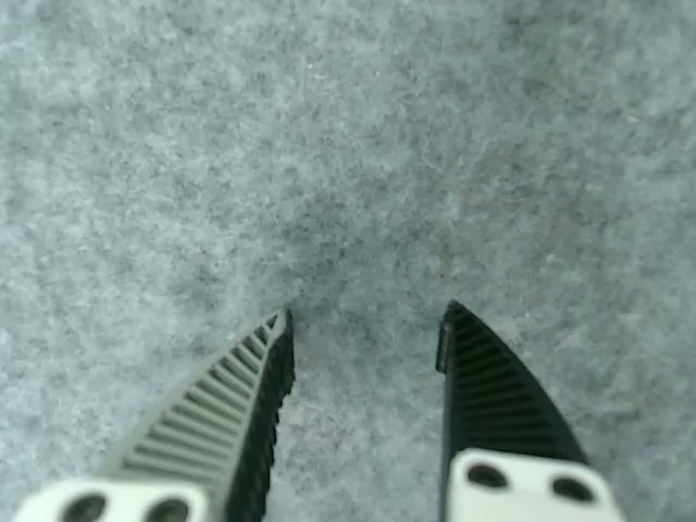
Distance of the spot at [420, 437] from the lens (millimetres)? No need to be exact. Answer: ~127 mm
Distance of the spot at [41, 218] from the lens (millimetres)? No need to be exact. Answer: ~110 mm
Distance of the spot at [58, 206] from the lens (millimetres)? No need to be exact. Answer: ~109 mm
